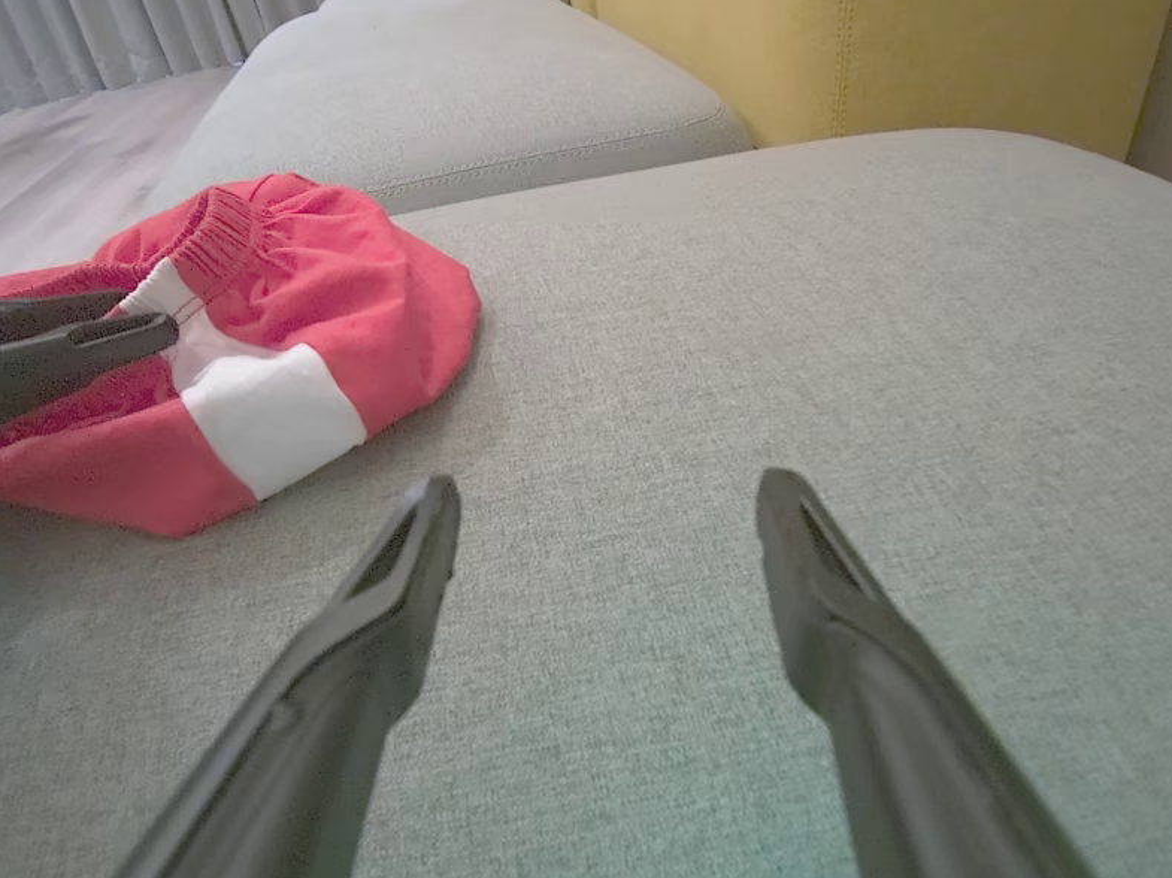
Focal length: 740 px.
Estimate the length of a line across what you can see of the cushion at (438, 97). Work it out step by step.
Actual size ≈ 49.1 cm
Opposite edges: (191, 137), (666, 61)
Apparent size = √((666 − 191)² + (137 − 61)²) = 481 px
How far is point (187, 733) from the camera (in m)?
0.170
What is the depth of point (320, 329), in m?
0.218
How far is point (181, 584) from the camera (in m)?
0.201
